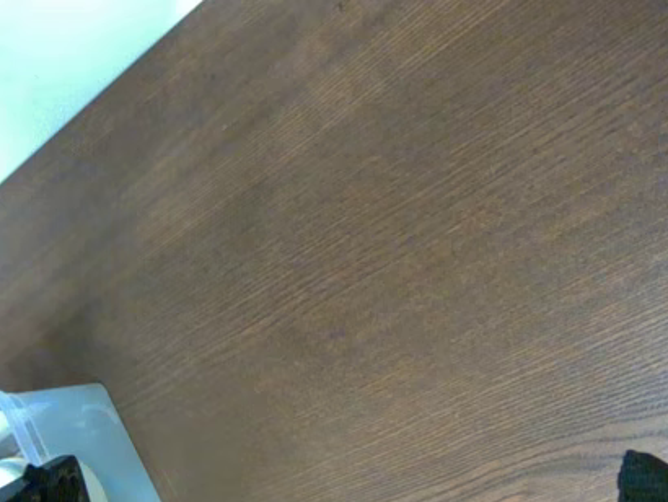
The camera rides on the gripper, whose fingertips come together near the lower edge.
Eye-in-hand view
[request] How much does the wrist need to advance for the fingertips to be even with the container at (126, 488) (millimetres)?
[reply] That'd be 234 millimeters.
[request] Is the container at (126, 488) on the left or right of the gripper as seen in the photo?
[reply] Pretty sure it's left.
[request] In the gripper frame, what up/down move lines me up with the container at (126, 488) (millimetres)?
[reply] The gripper should go 236 millimeters down.
